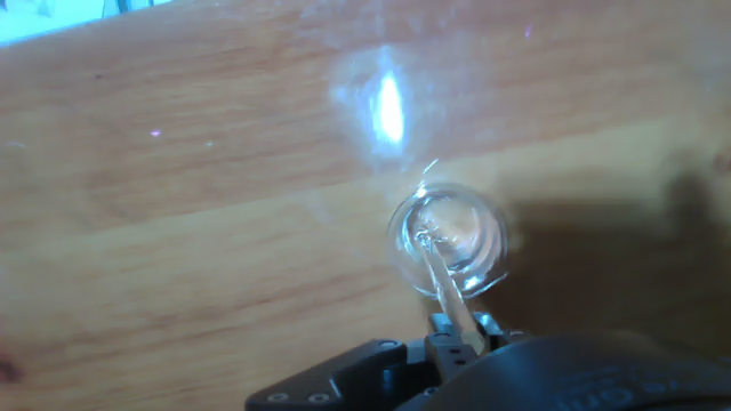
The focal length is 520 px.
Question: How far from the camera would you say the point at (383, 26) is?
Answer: The depth is 0.390 m.

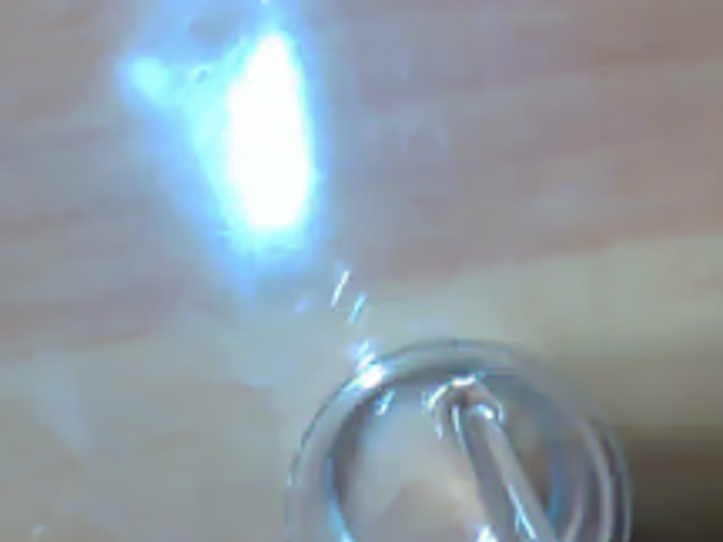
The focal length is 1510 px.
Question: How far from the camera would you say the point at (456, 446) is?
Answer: The depth is 0.392 m.

